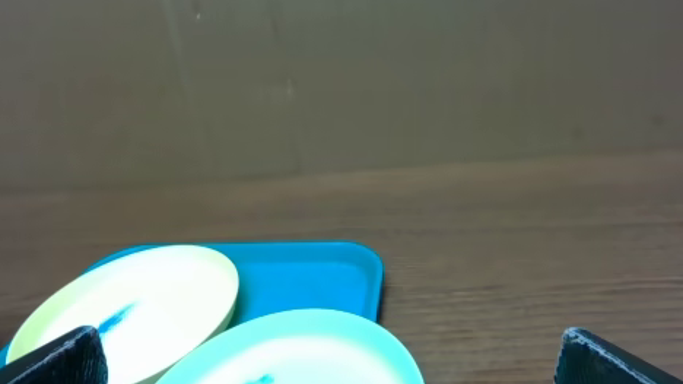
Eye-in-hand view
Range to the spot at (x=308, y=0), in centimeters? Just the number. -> 55.6
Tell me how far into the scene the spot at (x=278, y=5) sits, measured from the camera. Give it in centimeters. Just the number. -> 56.4
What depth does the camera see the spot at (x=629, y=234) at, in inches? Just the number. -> 16.7
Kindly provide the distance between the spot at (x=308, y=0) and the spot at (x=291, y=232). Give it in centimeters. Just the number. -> 27.5
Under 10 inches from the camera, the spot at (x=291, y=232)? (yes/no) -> No
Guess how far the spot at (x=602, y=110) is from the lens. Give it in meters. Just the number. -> 0.556
